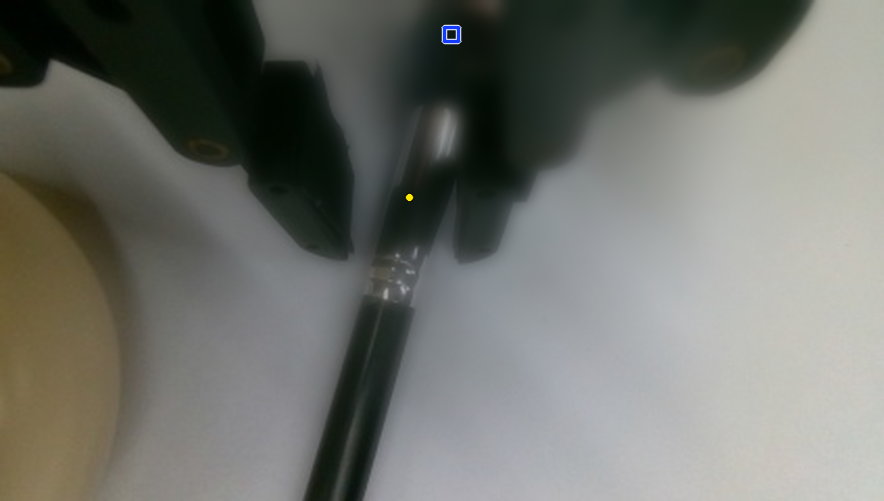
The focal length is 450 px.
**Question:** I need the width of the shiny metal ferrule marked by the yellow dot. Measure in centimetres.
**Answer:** About 1.1cm across.

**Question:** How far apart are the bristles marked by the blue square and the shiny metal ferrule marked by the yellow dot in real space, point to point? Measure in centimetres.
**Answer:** Around 3.5cm, point to point.

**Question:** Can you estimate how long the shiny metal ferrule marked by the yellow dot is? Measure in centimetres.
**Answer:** 3.9cm or so.

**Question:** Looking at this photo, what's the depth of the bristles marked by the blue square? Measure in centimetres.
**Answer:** Its depth is about 9.2cm.

